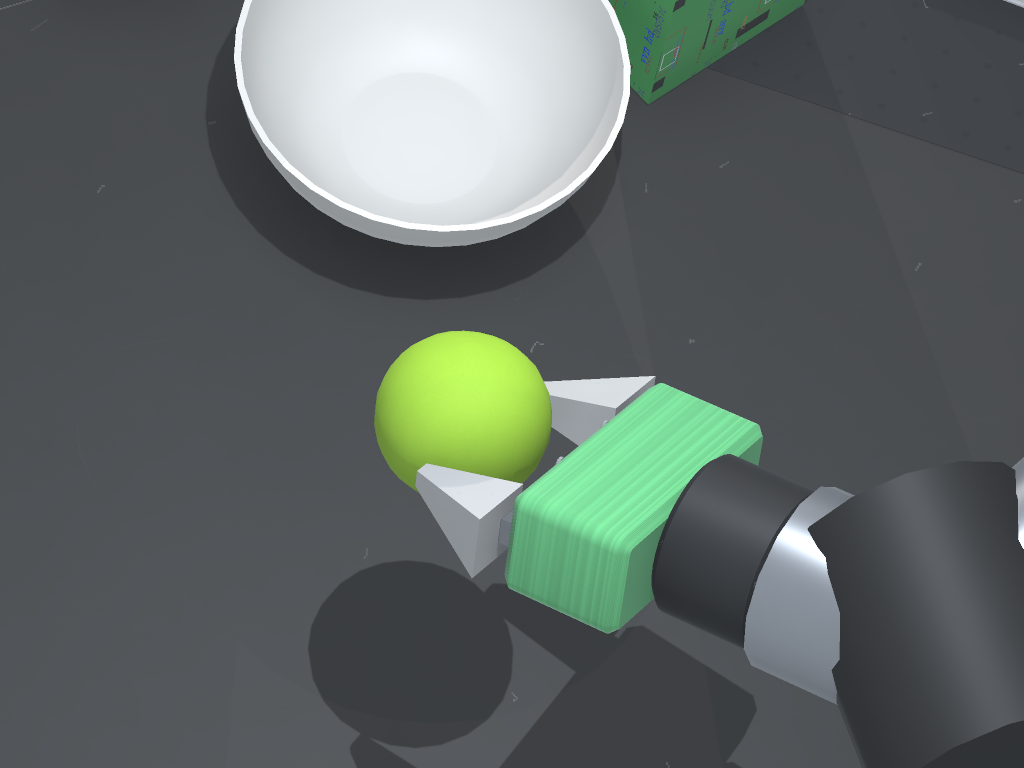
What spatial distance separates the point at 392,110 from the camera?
6.334ft

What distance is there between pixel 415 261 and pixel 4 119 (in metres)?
0.197

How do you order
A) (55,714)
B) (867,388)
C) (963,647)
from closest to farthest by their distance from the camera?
(963,647) < (55,714) < (867,388)

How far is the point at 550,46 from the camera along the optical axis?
1.930 m

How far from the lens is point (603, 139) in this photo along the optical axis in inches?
73.99

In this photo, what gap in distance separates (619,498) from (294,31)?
1.306 feet

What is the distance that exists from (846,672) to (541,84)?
1.493ft

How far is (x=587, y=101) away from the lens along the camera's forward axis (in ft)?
6.266

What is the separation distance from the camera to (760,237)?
1.925 metres

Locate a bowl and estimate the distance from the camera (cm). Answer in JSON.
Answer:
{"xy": [433, 108], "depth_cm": 193.4}

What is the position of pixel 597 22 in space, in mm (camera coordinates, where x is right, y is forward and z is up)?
(39, 1906, 163)

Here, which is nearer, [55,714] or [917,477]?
[917,477]

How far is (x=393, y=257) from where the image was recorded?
74.66 inches

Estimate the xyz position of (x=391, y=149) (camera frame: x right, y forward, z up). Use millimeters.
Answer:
(-55, 1920, 107)

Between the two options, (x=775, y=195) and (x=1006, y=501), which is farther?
(x=775, y=195)

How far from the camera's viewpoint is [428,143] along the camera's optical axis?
75.75 inches

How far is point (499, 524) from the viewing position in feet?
5.298

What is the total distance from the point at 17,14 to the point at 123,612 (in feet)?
1.016
